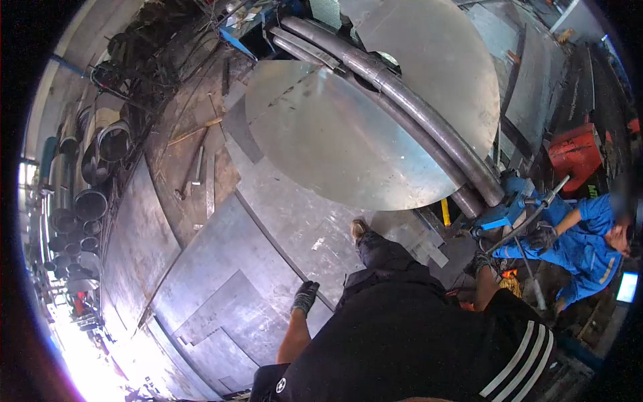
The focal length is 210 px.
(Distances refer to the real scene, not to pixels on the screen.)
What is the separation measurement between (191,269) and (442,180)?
7.224 ft

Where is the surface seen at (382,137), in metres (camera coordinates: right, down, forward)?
(0.277, -0.330, 1.113)

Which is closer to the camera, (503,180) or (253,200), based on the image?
(503,180)

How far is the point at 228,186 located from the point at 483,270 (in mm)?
1747

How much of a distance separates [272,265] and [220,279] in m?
0.566

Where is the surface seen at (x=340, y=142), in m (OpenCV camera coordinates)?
(0.033, -0.294, 1.107)

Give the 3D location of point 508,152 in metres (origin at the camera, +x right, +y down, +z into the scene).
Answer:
(1.511, -0.376, 1.268)

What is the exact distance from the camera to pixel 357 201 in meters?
1.058

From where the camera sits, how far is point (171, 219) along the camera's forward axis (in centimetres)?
166.9

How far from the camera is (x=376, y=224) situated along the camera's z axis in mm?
1387

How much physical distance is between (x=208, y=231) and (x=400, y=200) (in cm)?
155.9

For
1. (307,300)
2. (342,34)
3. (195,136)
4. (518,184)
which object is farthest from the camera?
(195,136)

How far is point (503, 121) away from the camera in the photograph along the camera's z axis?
122.9cm

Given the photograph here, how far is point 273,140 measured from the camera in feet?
3.733

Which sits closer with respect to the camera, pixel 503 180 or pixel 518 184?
pixel 518 184

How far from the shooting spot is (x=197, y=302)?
1487 millimetres

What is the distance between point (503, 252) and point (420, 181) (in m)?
0.962

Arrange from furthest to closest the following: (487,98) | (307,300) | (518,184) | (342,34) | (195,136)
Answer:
(195,136)
(342,34)
(487,98)
(518,184)
(307,300)

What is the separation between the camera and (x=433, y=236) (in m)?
1.339

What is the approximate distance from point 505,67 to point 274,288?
9.889ft

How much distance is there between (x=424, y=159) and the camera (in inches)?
42.06

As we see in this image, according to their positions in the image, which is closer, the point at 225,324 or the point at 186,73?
the point at 225,324

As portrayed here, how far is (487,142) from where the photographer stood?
101.0cm
